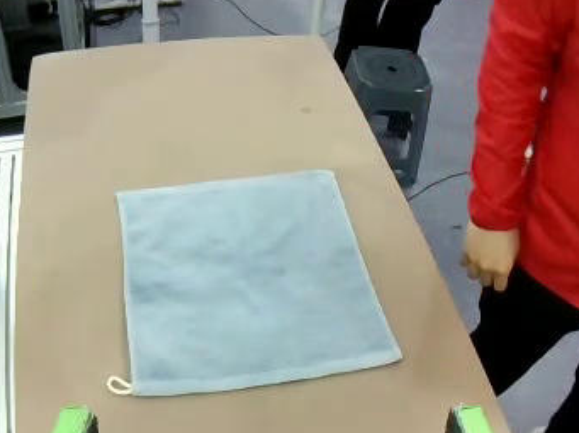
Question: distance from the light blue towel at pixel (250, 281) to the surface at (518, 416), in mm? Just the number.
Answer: 1258

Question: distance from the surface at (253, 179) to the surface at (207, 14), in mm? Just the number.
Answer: 2338

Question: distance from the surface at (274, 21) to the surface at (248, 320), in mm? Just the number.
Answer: 2523

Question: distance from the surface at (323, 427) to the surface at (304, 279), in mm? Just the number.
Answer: 216

